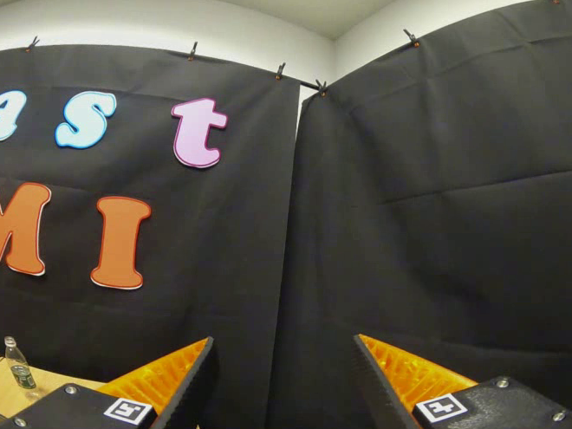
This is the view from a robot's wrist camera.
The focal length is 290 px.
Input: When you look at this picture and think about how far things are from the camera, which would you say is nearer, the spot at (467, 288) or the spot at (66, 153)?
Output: The spot at (467, 288)
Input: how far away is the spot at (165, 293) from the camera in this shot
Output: 0.77 metres
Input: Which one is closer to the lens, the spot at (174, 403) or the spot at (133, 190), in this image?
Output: The spot at (174, 403)
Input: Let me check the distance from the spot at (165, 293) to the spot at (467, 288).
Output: 0.79 metres
